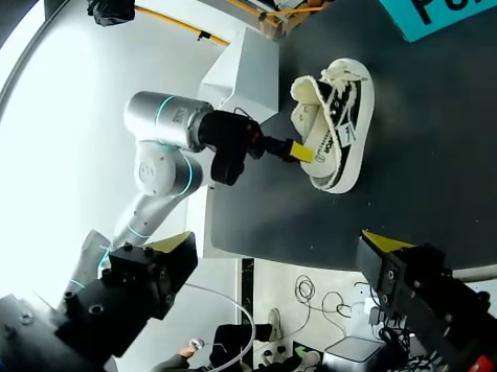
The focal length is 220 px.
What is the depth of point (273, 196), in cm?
53.0
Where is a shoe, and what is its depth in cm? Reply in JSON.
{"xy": [332, 124], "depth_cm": 31.5}
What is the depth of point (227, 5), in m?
1.92
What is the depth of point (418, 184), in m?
0.27
